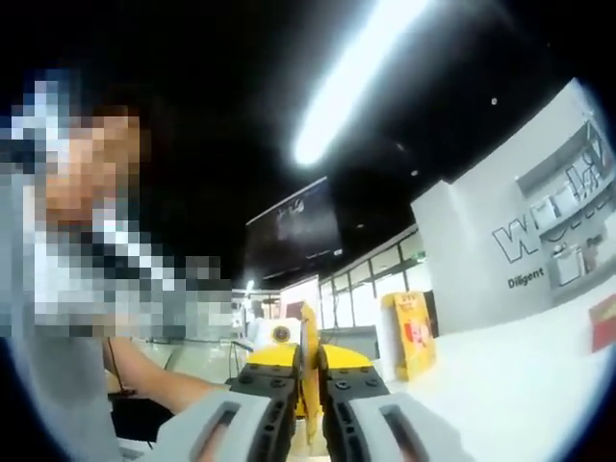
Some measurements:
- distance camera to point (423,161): 2.3 m
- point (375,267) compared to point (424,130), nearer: point (424,130)
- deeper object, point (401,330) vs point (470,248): point (470,248)
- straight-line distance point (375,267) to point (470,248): 2.4 m
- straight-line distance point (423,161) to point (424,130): 0.5 m
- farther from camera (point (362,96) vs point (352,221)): point (352,221)
